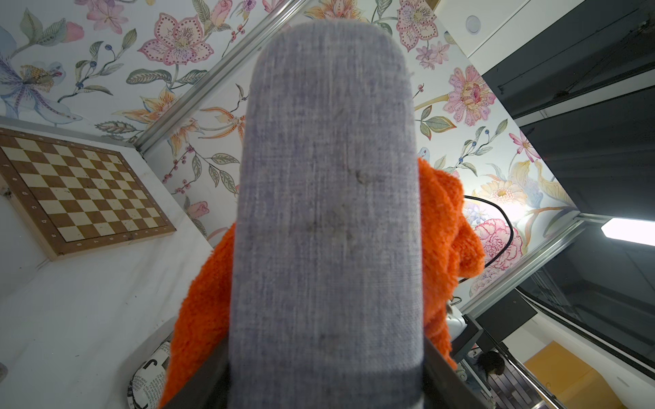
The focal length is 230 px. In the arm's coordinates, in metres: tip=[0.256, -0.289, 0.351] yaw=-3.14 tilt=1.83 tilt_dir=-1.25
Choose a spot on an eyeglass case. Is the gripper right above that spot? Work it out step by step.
Eyeglass case: at (326, 212)
Where the gripper would land: (324, 329)
Offset right in the image ≈ -0.036 m
Offset up in the image ≈ -0.023 m (measured in the arm's xy plane; from this camera angle, the point appears above the landing spot)
Image right, in the arm's axes = (cos(yaw), sin(yaw)) = (cos(-3.14), sin(-3.14)) = (-1.000, -0.002)
Image up, in the arm's axes = (-sin(yaw), cos(yaw)) = (0.002, -1.000)
Move = offset right · image right + offset up · image up = -0.036 · (-1.000, -0.002) + (-0.023) · (0.002, -1.000) = (0.036, 0.023) m
Goal = tip + move = (0.256, -0.289) + (0.036, 0.023) = (0.292, -0.266) m
Length of the move = √(0.036² + 0.023²) = 0.043 m
Lined up (within 0.02 m)? 0.043 ≥ 0.02, so no
